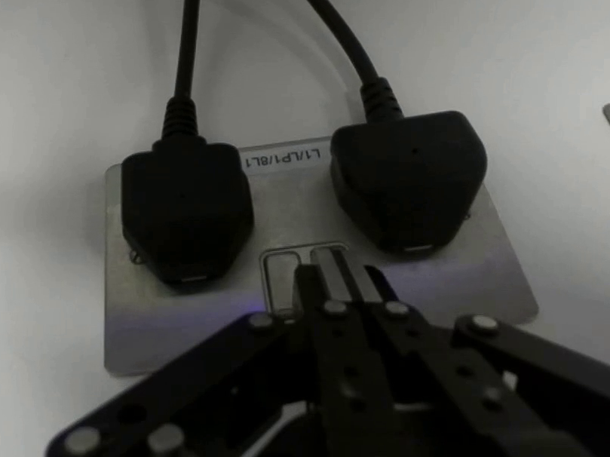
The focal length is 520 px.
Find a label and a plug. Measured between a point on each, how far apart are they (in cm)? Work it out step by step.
Label: at (274, 158), depth ≈ 21.1 cm
Plug: at (186, 196), depth ≈ 17.7 cm
Offset across the image ≈ 3.7 cm
Depth offset = 21.1 − 17.7 = 3.4 cm
Straight-line distance = √(offset across the image² + depth offset²) = √(3.7² + 3.4²) = 5.0 cm
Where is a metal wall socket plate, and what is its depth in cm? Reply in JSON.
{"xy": [464, 280], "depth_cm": 18.0}
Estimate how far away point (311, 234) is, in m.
0.19
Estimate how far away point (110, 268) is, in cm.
19.1
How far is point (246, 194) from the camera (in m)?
0.18
